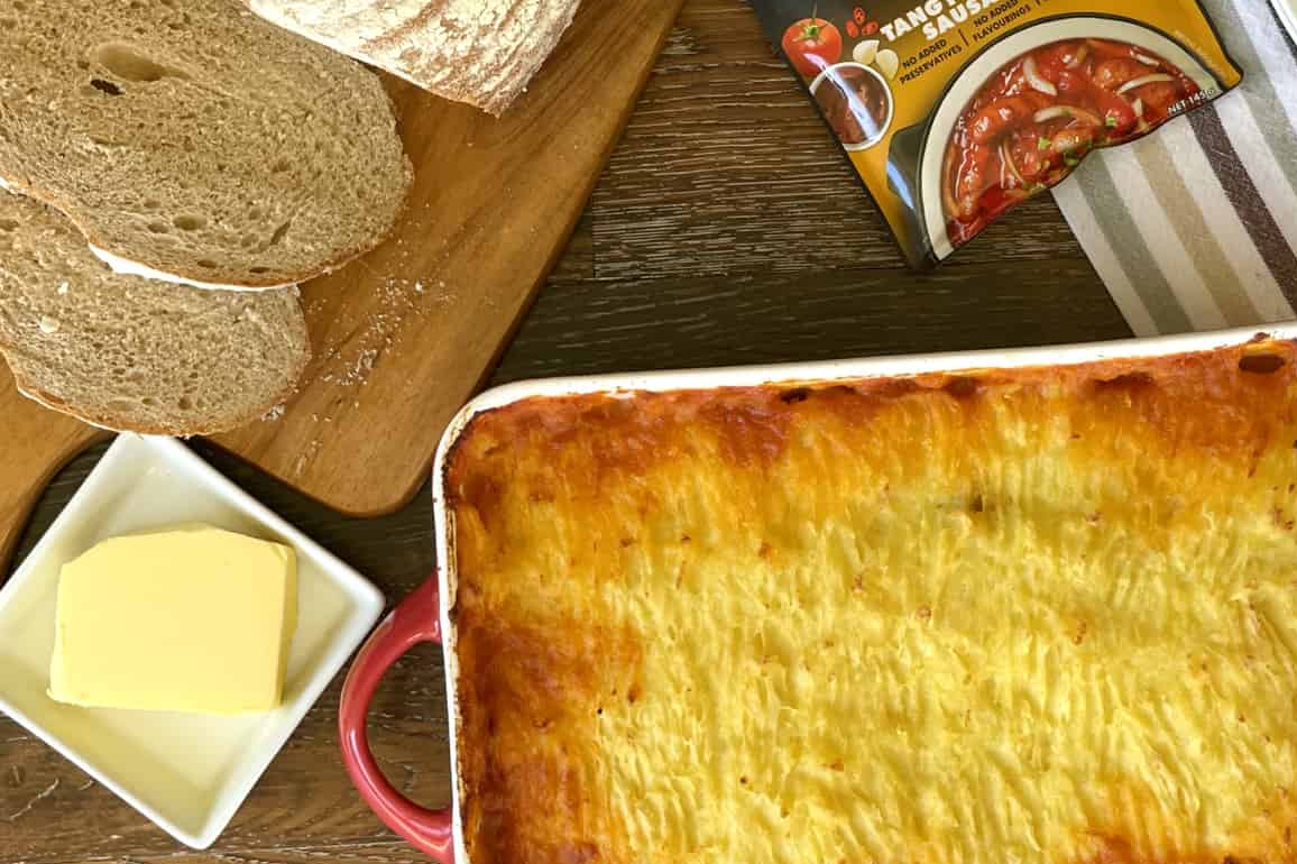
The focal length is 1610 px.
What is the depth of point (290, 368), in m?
0.493
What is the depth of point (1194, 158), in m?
0.498
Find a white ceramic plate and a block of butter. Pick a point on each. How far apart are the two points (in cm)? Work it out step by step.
White ceramic plate: at (162, 741), depth ≈ 49.9 cm
Block of butter: at (175, 623), depth ≈ 47.8 cm
Difference across the image ≈ 4.2 cm
Depth difference = 49.9 - 47.8 = 2.1 cm
Straight-line distance = √(difference across the image² + depth difference²) = √(4.2² + 2.1²) = 4.7 cm
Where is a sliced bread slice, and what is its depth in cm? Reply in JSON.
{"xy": [155, 106], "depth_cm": 48.3}
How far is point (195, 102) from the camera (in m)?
0.484
